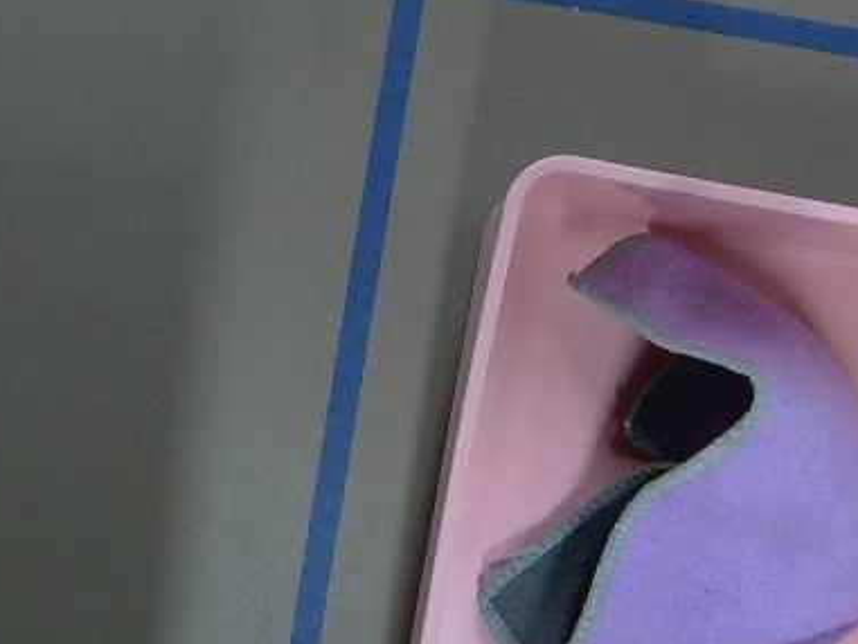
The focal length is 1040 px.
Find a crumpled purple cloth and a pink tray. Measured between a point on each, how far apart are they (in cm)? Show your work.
Crumpled purple cloth: pixel (760, 505), depth ≈ 30.9 cm
Pink tray: pixel (456, 480), depth ≈ 26.9 cm
Offset in the image plane ≈ 9.4 cm
Depth offset = 30.9 − 26.9 = 4.0 cm
Total distance = √(offset in the image plane² + depth offset²) = √(9.4² + 4.0²) = 10.2 cm
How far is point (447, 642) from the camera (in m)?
0.362
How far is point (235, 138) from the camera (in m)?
0.356
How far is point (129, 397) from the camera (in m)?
0.356
